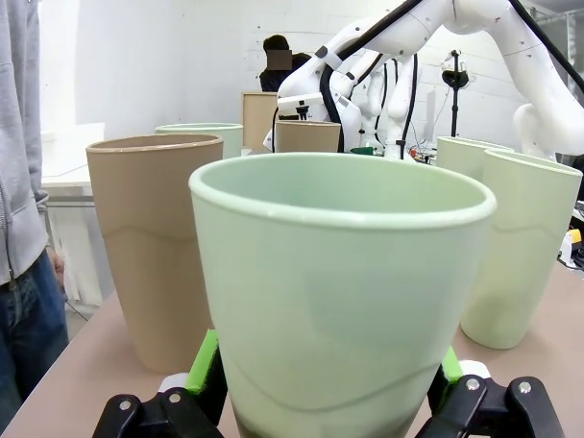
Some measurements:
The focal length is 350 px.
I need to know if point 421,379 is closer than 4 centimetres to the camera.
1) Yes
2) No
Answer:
2) No
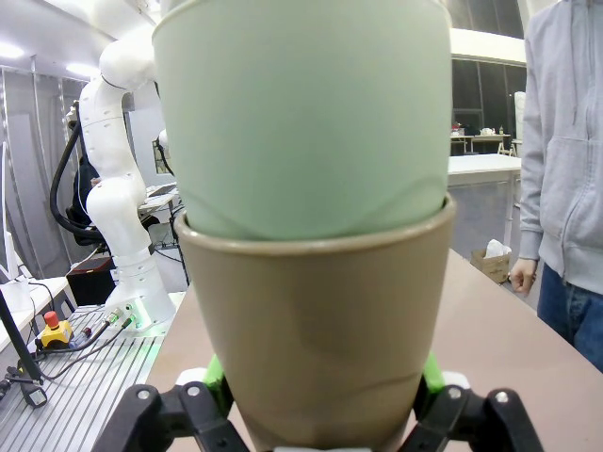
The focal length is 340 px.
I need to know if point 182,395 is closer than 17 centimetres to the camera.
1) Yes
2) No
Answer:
1) Yes
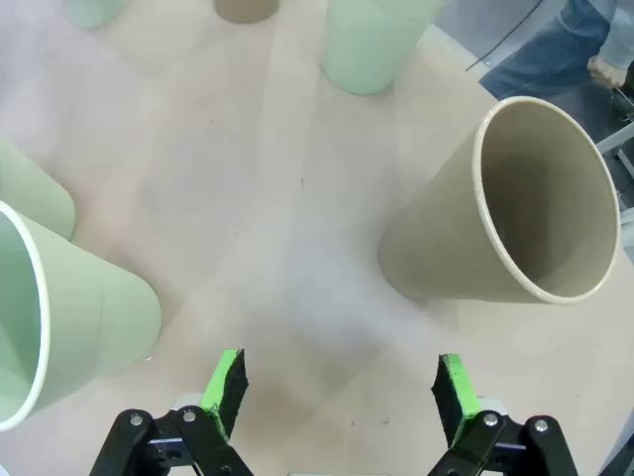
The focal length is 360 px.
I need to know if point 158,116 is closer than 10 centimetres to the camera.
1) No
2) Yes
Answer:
1) No
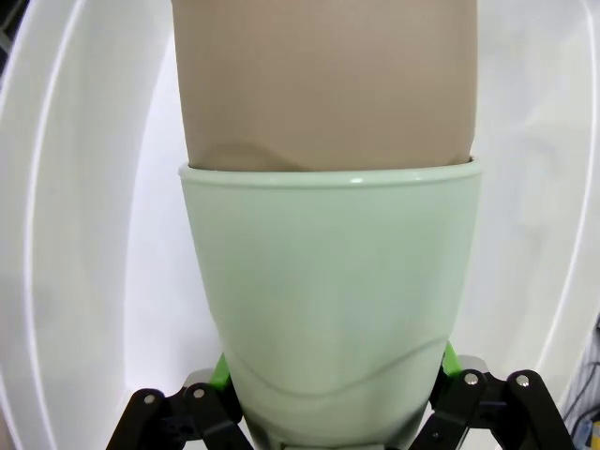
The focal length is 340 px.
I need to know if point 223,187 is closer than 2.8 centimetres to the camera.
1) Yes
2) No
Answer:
2) No
